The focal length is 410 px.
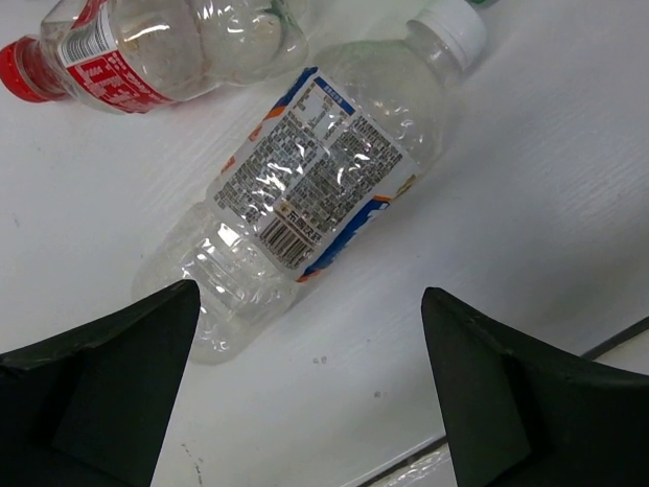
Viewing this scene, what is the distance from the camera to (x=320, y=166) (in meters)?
0.16

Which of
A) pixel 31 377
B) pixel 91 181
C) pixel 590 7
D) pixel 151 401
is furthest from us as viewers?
pixel 91 181

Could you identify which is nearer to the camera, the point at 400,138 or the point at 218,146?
the point at 400,138

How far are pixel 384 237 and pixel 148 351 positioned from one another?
148mm

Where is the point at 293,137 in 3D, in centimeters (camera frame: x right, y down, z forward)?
(-1.2, -4.2, 16.1)

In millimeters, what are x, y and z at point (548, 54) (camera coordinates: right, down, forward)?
(110, -93, 200)

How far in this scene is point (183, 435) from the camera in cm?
27.4

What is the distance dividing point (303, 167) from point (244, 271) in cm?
5.2

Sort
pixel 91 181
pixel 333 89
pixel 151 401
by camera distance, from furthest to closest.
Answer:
pixel 91 181 > pixel 333 89 > pixel 151 401

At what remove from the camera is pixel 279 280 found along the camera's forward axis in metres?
0.18

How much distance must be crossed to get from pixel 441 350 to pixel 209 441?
0.689ft

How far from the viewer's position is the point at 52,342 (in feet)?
0.29

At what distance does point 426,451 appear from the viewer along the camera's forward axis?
249mm

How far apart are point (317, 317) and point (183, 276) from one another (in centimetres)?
8.9

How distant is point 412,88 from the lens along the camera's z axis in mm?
161

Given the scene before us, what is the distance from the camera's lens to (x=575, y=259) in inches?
8.50

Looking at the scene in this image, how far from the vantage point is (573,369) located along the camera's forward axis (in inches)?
2.91

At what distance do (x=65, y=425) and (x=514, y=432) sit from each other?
0.277ft

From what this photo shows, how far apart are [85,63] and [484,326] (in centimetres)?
19.1

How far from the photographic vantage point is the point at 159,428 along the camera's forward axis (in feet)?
0.38

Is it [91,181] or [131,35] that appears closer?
[131,35]

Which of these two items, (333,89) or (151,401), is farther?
(333,89)

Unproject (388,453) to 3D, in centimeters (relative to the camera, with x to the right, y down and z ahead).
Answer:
(4.0, 13.1, 25.4)
